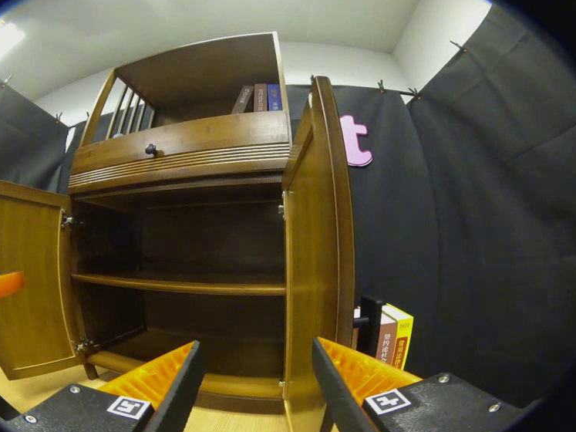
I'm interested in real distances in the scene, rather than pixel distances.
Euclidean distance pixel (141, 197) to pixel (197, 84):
60.0 centimetres.
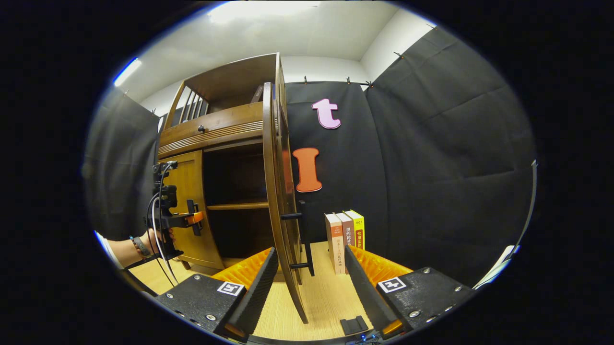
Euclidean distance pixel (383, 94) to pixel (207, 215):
139.8 centimetres.
